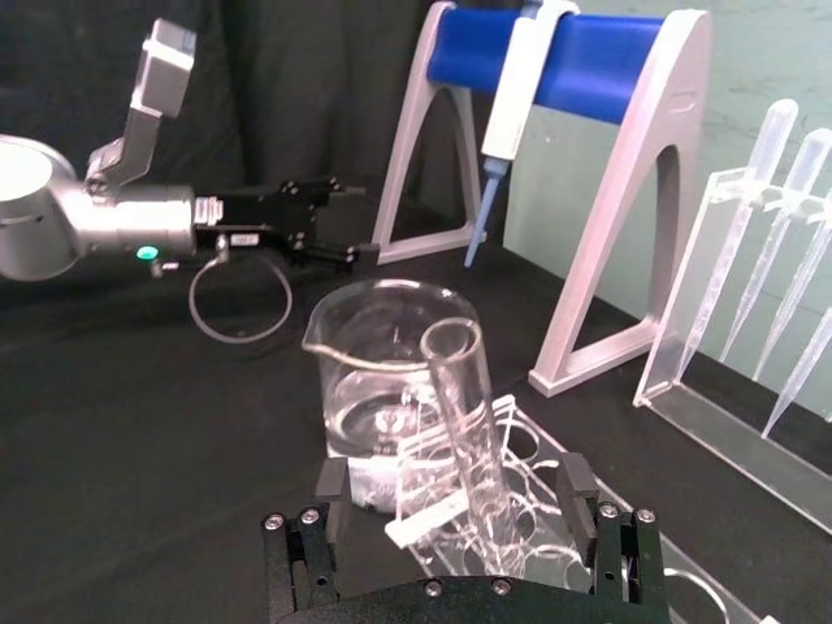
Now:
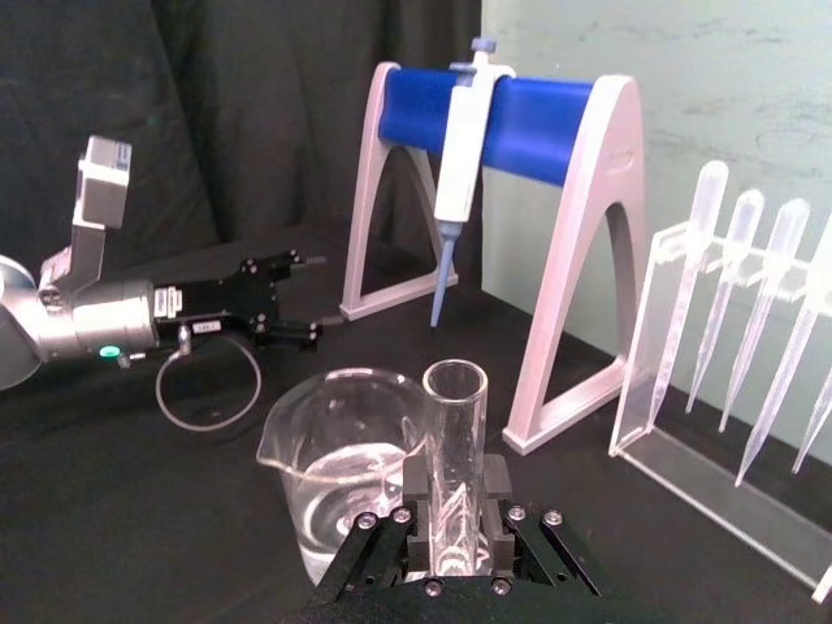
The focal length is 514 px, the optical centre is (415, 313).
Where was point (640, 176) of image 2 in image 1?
[698, 121]
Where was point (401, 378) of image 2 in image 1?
[446, 293]
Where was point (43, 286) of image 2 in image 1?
[91, 174]
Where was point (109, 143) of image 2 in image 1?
[175, 27]
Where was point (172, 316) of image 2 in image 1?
[212, 224]
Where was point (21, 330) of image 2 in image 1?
[63, 219]
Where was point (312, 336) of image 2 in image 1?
[349, 258]
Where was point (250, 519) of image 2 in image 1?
[274, 428]
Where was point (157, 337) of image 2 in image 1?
[195, 245]
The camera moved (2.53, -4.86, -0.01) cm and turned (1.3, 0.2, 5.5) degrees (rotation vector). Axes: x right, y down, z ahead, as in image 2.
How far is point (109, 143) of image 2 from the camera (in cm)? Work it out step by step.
Same point in image 1: (175, 27)
Lens distortion: small
Corrected for the turn = (175, 27) rotated by (-1.3, -0.2, -5.5) degrees = (150, 66)
Shift in y = 66 − 143 = -77 px
Pixels from centre = 66 − 313 = -247 px
Depth = (focal length × move down − pixels from centre × move ahead) ÷ shift = (514 × (-4.86) − (-247) × (-0.01)) ÷ (-77) = (-2498.04 − 2.47) ÷ (-77) = -2500.51 ÷ (-77) = 32.5 cm
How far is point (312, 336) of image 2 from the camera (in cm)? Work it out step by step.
Same point in image 1: (349, 258)
Lens distortion: small
Corrected for the turn = (349, 258) rotated by (-1.3, -0.2, -5.5) degrees = (343, 276)
Shift in y = 276 − 336 = -60 px
Pixels from centre = 276 − 313 = -37 px
Depth = (focal length × move down − pixels from centre × move ahead) ÷ shift = (514 × (-4.86) − (-37) × (-0.01)) ÷ (-60) = (-2498.04 − 0.37) ÷ (-60) = -2498.41 ÷ (-60) = 41.6 cm
